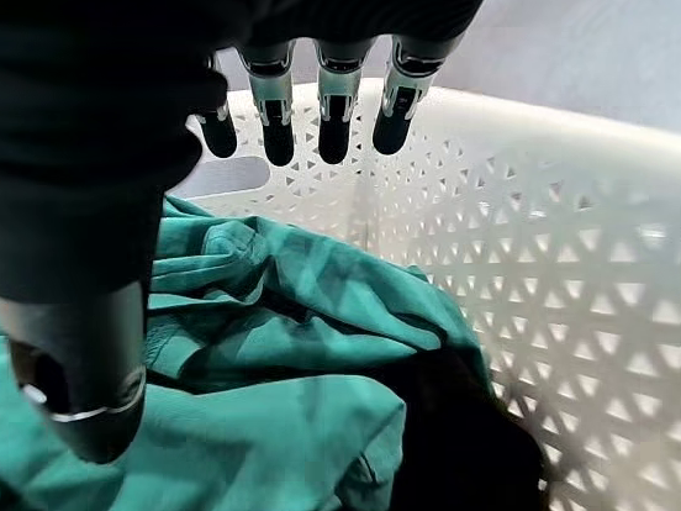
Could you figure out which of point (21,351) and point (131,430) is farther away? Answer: point (131,430)
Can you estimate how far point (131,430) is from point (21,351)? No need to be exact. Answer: 0.03 m
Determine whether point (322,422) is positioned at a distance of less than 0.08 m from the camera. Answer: no
